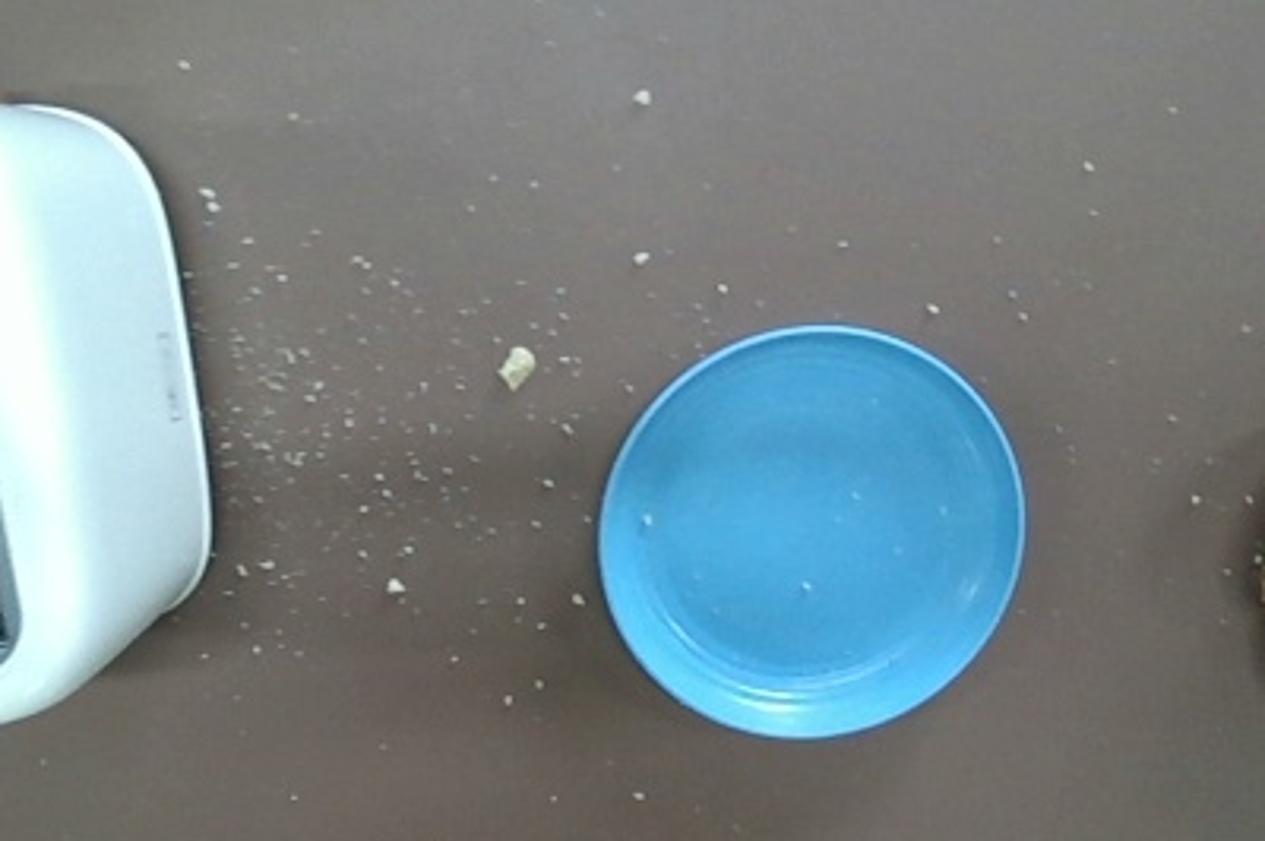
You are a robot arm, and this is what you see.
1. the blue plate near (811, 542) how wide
Approx. 19.7 cm.
